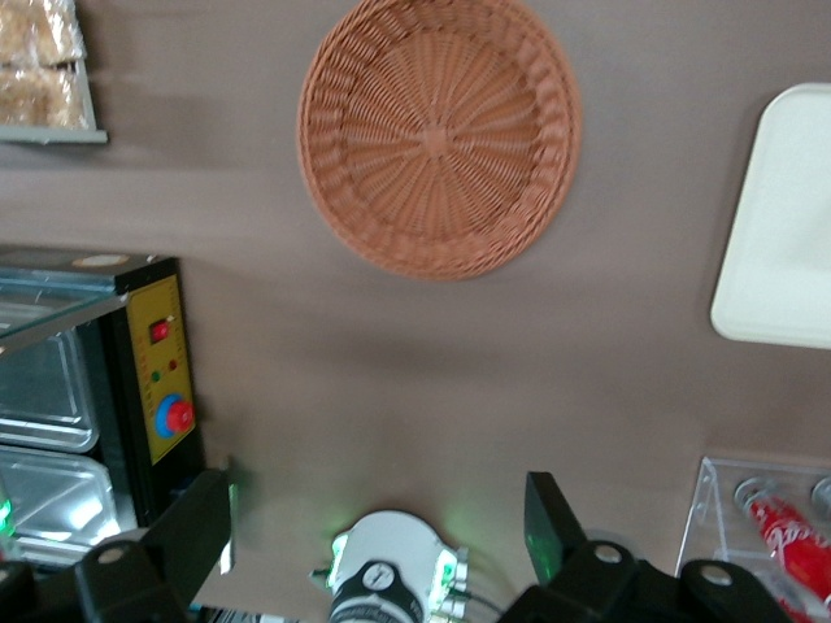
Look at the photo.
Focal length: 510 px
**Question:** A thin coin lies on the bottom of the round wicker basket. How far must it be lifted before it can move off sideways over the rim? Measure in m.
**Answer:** Approximately 0.046 m.

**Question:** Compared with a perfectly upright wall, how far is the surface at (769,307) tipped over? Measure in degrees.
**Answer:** Approximately 90 deg.

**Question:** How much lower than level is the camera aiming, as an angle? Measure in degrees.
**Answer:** Approximately 70 deg.

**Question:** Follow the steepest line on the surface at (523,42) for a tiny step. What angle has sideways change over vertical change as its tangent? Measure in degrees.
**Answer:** Approximately 32 deg.

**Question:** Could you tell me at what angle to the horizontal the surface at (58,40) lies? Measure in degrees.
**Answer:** Approximately 4 deg.

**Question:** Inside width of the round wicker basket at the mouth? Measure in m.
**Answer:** Approximately 0.283 m.

